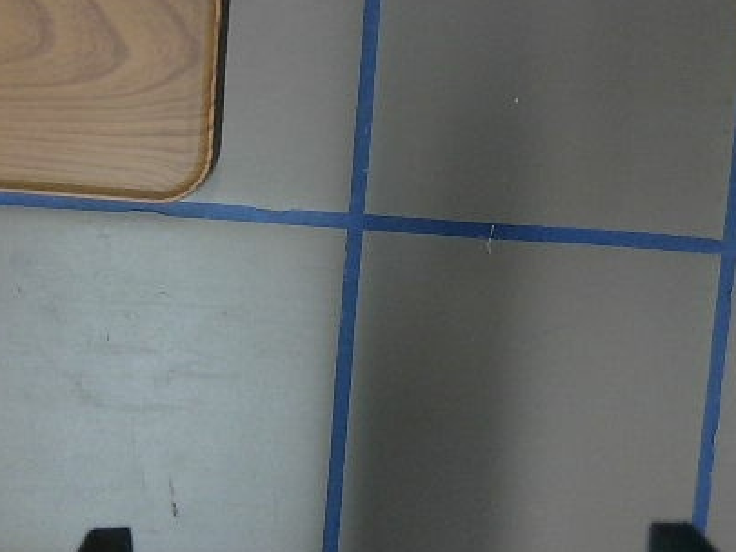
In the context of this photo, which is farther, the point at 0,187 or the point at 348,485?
the point at 348,485

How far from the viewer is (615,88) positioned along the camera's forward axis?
21.21 inches

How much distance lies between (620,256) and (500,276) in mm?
78

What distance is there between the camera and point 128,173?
52.2cm

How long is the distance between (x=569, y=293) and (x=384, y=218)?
0.129 meters

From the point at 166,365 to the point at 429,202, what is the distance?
199 millimetres

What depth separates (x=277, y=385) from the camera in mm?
545

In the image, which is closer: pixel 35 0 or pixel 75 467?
pixel 35 0

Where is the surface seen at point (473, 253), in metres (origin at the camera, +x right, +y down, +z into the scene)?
(0.067, -0.015, 0.544)

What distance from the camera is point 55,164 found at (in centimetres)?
51.8

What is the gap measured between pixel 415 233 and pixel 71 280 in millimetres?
222

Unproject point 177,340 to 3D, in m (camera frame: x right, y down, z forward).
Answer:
(-0.123, 0.041, 0.537)

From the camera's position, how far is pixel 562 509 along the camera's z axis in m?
0.567

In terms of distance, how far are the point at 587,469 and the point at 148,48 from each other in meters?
0.392

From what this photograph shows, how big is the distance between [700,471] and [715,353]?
79mm

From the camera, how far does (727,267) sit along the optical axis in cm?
55.7

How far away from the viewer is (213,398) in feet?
1.781

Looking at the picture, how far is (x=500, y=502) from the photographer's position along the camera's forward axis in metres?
0.563

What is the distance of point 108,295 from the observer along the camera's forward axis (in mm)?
531

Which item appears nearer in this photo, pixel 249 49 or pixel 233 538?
pixel 249 49

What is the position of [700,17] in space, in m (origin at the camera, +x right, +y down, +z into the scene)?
(0.211, -0.164, 0.538)
